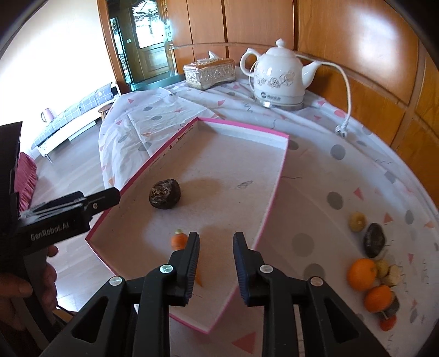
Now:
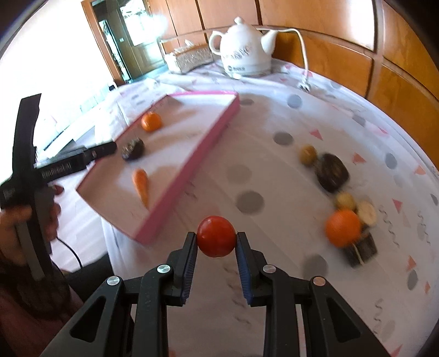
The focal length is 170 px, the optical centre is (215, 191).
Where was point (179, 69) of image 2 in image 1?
[200, 83]
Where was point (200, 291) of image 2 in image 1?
out of view
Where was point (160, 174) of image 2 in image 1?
[211, 237]
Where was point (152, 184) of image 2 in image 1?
[202, 250]
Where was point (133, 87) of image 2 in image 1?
[143, 95]
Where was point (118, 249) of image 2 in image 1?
hidden
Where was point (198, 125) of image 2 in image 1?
[247, 171]
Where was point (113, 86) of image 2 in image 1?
[115, 89]
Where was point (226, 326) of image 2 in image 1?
out of view
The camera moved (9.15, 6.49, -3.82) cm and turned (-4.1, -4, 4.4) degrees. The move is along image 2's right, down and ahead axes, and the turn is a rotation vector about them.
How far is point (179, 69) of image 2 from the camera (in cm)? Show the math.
In image 1: (200, 83)
Lens distortion: too large to triangulate
Depth ≈ 52.5 cm
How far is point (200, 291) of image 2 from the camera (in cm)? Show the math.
In image 1: out of view, so can't triangulate
Depth ≈ 14.4 cm
